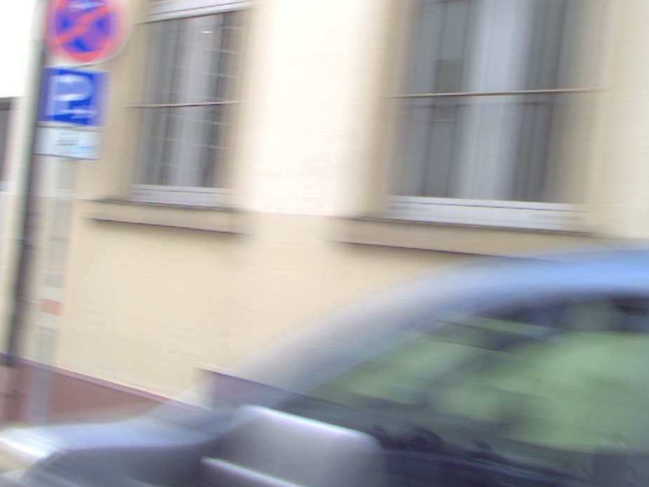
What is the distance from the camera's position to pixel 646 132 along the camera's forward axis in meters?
3.42

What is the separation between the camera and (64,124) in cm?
524

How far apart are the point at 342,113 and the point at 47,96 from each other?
2.38 m

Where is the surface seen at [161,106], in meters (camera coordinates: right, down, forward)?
(-1.23, -0.98, 5.29)

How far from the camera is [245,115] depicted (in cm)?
469

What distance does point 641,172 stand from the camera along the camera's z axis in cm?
341

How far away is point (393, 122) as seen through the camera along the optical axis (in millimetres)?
4221

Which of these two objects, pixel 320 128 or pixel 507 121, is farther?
pixel 320 128

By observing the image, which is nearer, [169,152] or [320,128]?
[320,128]

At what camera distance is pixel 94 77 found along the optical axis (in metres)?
5.26

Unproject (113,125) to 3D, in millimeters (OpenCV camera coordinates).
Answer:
(-1632, -874, 5418)

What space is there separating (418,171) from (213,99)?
162 cm

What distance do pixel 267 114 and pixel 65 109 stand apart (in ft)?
5.45

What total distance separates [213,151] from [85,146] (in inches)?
37.7

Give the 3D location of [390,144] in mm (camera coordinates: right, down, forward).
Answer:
(394, -564, 4210)

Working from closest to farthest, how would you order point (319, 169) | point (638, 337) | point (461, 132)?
point (638, 337) → point (461, 132) → point (319, 169)

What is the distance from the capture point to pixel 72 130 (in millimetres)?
5223

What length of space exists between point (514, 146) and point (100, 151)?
10.6 ft

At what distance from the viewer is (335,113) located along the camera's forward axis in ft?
14.3

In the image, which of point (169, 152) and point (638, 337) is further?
point (169, 152)

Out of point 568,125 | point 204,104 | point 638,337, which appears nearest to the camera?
point 638,337

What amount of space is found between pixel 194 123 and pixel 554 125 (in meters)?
2.63

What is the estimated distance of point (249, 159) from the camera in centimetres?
468
